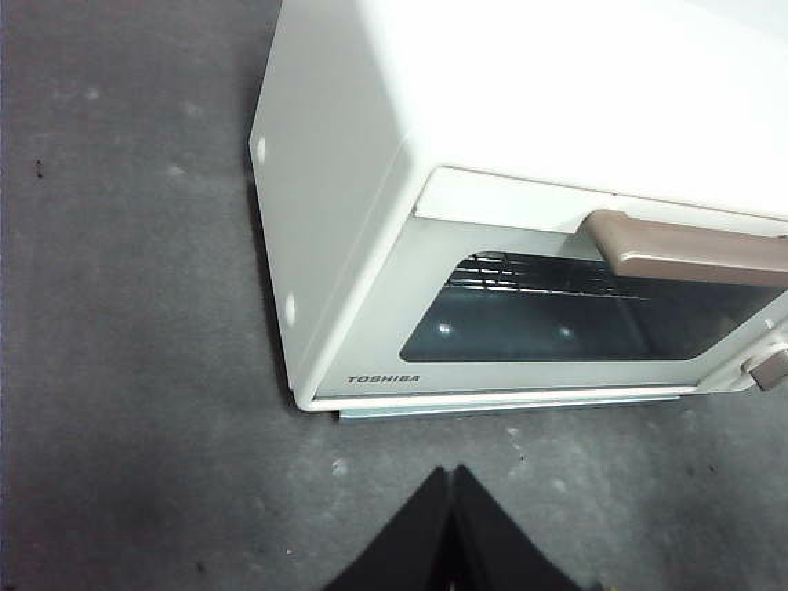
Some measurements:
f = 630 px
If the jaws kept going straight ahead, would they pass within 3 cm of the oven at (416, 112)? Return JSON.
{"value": false}
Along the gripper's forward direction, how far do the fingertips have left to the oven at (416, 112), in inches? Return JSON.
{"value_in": 4.6}
